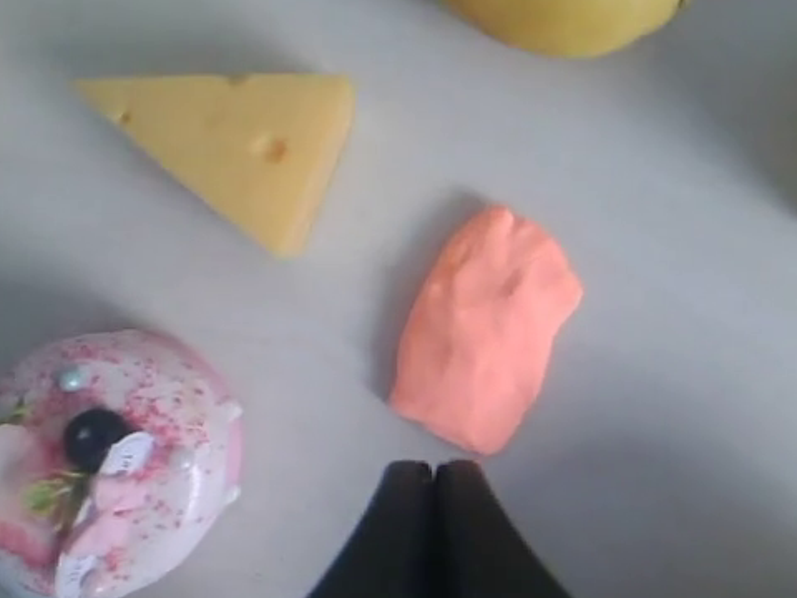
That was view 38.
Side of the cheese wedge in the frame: left.
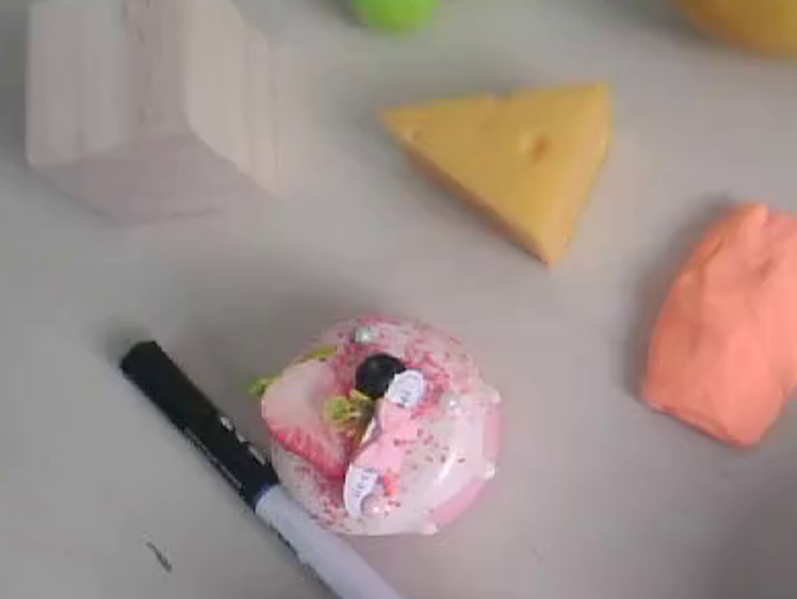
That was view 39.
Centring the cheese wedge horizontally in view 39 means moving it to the left.
